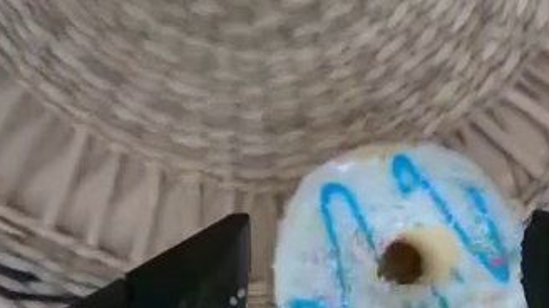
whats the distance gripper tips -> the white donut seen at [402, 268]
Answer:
I estimate 2.7 inches.
